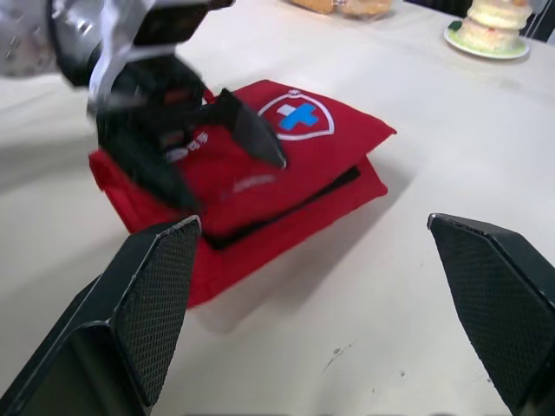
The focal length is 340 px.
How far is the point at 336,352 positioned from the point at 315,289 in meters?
0.041

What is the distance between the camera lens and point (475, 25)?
47.5 cm

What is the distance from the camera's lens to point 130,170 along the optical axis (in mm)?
191

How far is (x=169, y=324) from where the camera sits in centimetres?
7.7

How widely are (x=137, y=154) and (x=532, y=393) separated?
189 millimetres

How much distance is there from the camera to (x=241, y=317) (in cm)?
20.7

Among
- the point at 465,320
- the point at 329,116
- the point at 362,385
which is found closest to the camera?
the point at 465,320

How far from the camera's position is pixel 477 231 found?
7.9 cm

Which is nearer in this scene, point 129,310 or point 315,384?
point 129,310

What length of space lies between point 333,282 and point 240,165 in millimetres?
100

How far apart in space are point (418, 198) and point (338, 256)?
0.095m

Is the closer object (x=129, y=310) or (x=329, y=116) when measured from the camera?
(x=129, y=310)

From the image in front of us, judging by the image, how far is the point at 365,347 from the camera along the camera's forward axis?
19.5 cm

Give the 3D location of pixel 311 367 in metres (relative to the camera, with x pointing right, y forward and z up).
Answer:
(0.019, 0.187, -0.090)

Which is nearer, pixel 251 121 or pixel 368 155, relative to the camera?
pixel 251 121

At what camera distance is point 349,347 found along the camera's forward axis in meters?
0.195

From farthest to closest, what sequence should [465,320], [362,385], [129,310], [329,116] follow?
[329,116] > [362,385] > [465,320] > [129,310]

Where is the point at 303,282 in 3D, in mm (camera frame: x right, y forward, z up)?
(17, 223, -51)

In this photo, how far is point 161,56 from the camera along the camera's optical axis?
0.209 metres

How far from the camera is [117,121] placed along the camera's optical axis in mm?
198

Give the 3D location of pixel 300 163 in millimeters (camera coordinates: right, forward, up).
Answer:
(15, 230, 28)

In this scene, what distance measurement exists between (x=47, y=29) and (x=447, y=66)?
0.464 meters
